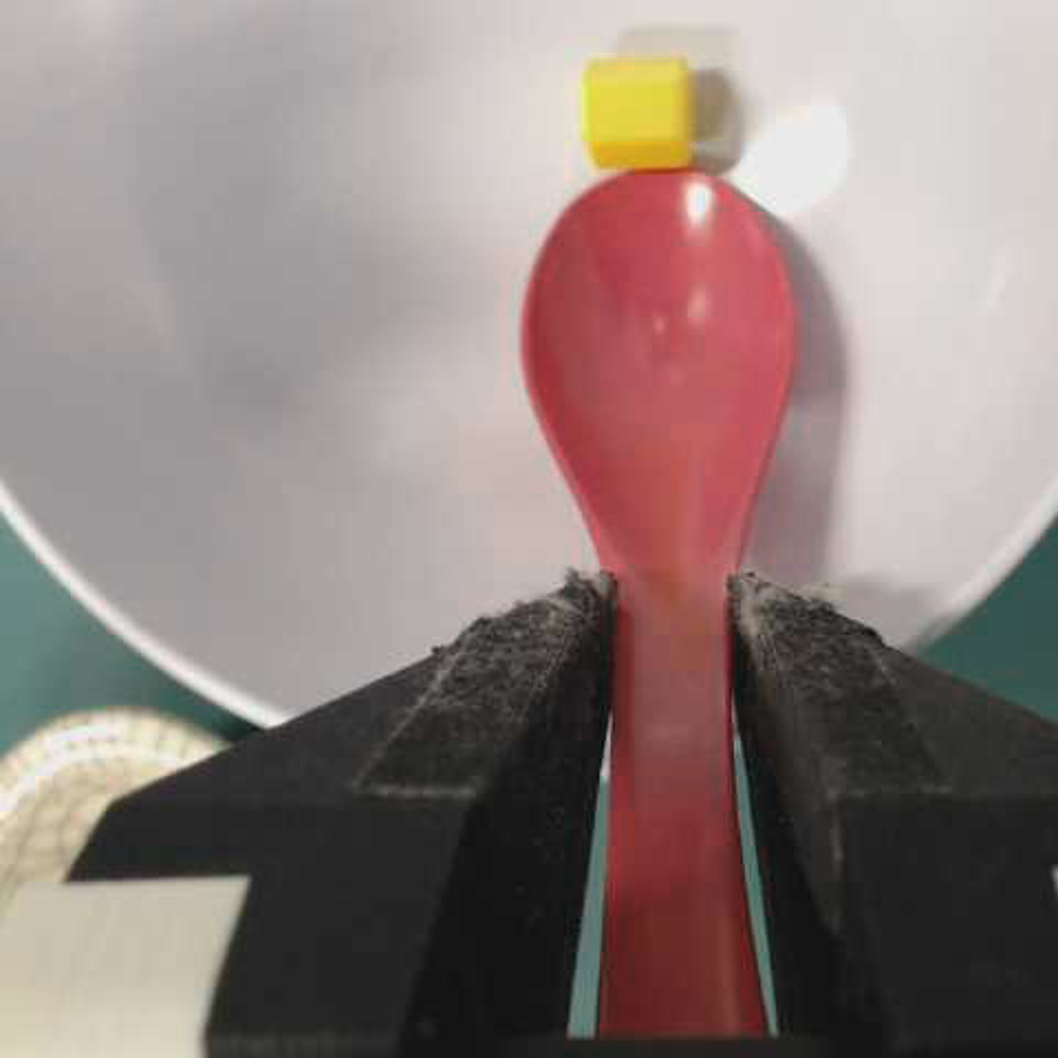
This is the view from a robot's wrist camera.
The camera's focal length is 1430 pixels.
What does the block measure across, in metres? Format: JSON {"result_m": 0.014}
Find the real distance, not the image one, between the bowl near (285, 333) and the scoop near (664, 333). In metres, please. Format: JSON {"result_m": 0.055}
